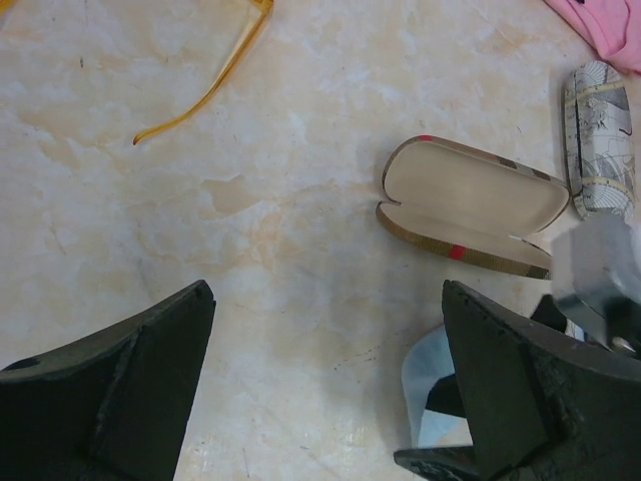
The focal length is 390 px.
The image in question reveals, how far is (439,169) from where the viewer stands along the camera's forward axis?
30.4cm

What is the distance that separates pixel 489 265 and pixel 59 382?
0.271 m

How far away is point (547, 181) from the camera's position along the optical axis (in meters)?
0.304

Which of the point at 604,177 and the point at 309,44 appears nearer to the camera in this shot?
the point at 309,44

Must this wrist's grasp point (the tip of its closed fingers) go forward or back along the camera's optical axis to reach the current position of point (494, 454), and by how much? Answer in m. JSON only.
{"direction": "back", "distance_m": 0.047}

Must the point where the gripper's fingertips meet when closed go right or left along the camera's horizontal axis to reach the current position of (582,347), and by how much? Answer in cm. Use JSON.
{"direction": "right", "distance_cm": 5.5}

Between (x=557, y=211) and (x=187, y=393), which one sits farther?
(x=557, y=211)

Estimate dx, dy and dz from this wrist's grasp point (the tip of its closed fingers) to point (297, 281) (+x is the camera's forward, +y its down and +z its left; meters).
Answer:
(0.143, 0.011, 0.022)

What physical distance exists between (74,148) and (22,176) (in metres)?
0.036

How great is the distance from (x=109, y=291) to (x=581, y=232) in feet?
0.870

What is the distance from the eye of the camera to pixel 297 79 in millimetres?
313

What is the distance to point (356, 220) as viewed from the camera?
1.024 ft

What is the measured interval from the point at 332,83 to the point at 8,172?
237 mm

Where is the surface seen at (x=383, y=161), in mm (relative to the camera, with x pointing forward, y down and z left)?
(326, -66, -48)

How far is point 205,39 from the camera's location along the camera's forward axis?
0.295 meters

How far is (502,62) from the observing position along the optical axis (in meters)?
0.377

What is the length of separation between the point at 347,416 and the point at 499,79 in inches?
13.14

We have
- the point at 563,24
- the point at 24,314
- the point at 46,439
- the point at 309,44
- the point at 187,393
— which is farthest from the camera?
the point at 563,24

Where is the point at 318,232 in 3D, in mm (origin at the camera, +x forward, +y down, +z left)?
(302, -6, 5)

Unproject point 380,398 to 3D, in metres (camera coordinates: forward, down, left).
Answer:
(0.299, 0.121, -0.042)

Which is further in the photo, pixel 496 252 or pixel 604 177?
pixel 604 177

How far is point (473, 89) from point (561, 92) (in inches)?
4.24

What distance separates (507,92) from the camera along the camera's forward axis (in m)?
0.374

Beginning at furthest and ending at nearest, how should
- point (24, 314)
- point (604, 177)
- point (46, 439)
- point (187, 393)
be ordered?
point (604, 177)
point (24, 314)
point (187, 393)
point (46, 439)

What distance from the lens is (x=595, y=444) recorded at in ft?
0.209

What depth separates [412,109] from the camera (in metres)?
0.340

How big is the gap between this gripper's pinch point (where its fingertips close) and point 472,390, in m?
0.060
